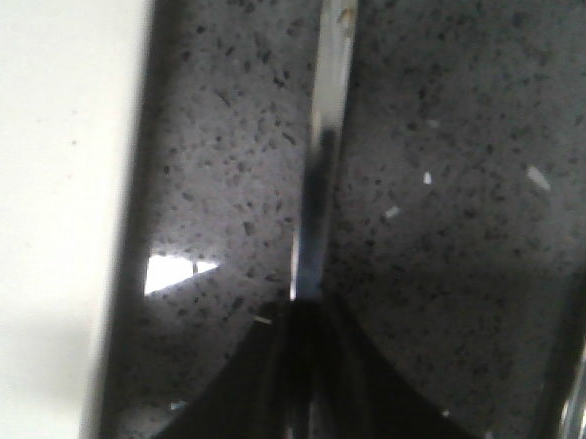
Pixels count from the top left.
depth of the slim silver utensil @ 324,126
Give it in mm. Just the number.
121
I want the one farther from the camera, the point at 344,242 or the point at 394,406.
point at 344,242
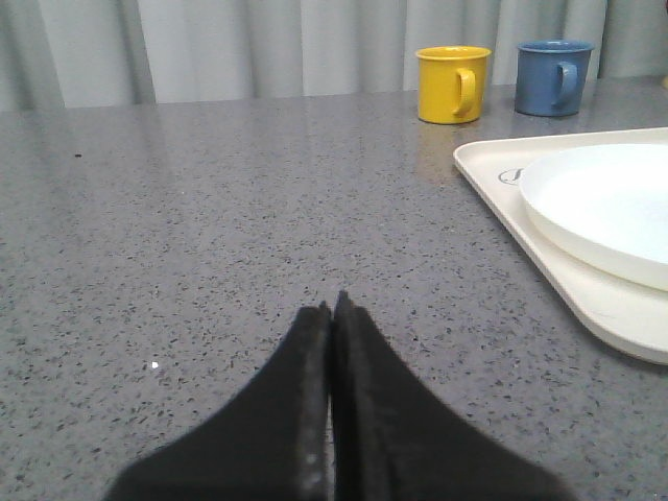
depth of the point at 386,207
Give it in mm. Just the number.
363
I want the one farther from the camera, the tray @ 544,252 or the point at 424,103.
point at 424,103
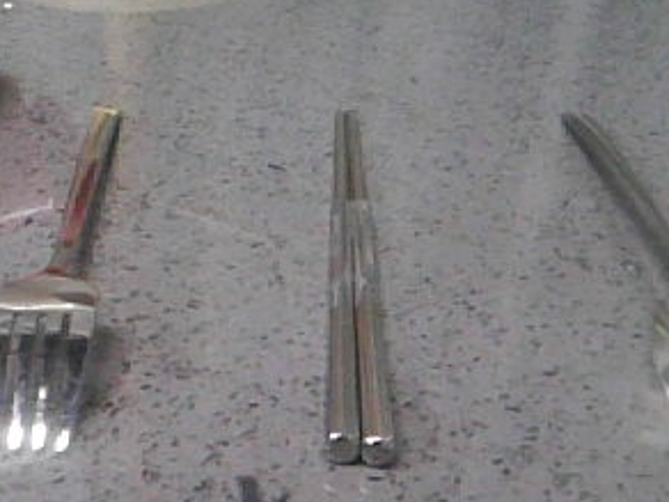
depth of the fork @ 53,292
Give it in mm. Just the number.
252
I want the one farther from the camera, the point at 413,113 or the point at 626,455.
point at 413,113
